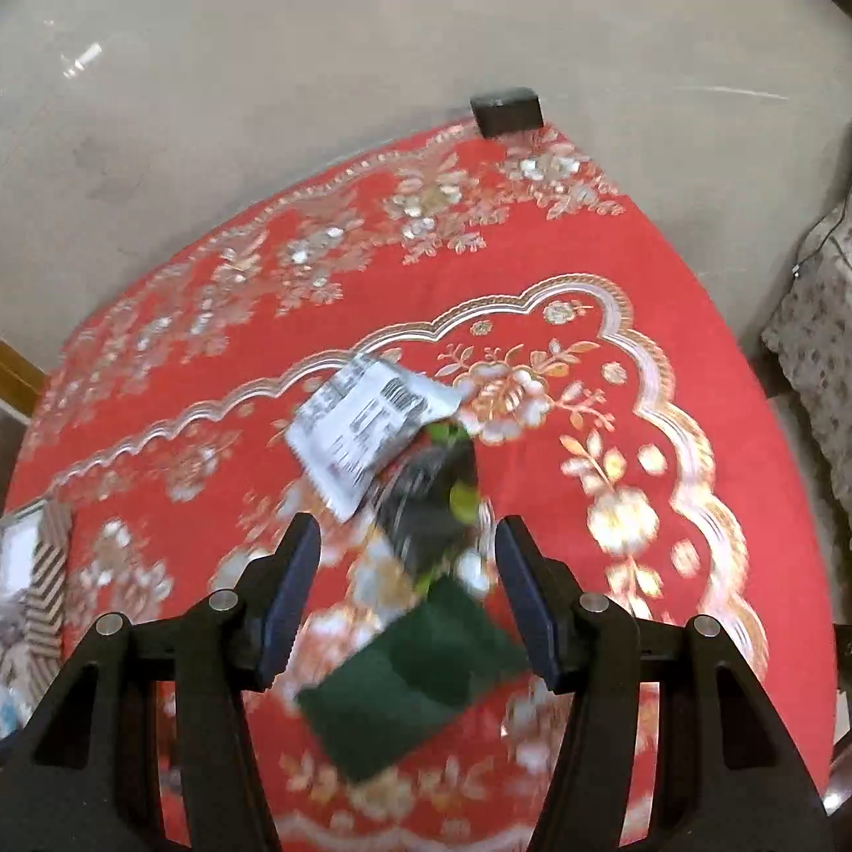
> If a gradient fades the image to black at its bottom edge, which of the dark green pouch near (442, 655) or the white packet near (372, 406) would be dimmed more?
The dark green pouch.
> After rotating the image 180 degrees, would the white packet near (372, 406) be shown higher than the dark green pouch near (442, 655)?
No.
